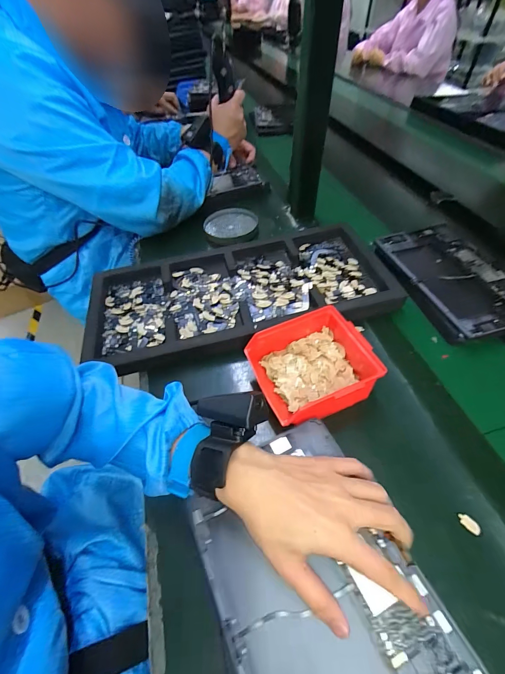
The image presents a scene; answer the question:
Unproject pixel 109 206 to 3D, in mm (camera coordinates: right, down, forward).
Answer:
(-264, -241, 555)

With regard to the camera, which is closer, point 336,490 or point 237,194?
point 336,490

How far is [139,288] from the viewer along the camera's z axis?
52.8 cm

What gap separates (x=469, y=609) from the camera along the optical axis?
0.874 feet

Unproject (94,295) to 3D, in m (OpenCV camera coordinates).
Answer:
(-0.273, -0.073, 0.521)

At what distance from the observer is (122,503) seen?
0.437 meters

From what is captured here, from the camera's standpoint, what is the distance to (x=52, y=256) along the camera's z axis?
0.682m

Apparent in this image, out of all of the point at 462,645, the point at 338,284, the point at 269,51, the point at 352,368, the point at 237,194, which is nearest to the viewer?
the point at 462,645

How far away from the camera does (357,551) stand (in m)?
0.236

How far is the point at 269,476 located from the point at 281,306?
281mm

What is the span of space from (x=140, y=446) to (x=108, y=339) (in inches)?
8.87

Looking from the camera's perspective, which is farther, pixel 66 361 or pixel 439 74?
pixel 439 74

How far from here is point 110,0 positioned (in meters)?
0.597

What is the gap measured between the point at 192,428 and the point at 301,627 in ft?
0.611

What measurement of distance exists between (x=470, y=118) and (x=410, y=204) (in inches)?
21.57

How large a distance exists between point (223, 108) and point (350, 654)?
0.882m

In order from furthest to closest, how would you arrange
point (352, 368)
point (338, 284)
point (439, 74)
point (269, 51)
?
point (269, 51)
point (439, 74)
point (338, 284)
point (352, 368)

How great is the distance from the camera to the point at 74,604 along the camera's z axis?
326 mm

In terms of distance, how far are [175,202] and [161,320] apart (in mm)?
271

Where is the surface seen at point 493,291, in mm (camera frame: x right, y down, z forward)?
(377, -71, 470)

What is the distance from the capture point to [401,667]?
22.9cm

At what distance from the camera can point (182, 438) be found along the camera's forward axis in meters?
0.286

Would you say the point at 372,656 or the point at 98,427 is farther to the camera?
the point at 98,427
